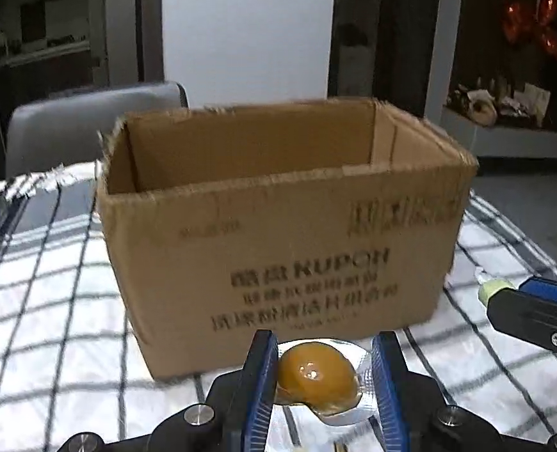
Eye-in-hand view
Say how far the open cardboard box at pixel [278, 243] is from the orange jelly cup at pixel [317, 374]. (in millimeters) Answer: 114 millimeters
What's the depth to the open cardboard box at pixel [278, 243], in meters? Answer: 0.222 meters
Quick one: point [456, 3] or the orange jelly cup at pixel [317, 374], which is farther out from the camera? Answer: point [456, 3]
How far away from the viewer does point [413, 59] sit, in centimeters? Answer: 272.0 centimeters
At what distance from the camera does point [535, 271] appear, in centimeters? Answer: 36.6 centimeters
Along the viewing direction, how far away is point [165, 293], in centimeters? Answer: 22.0 centimeters
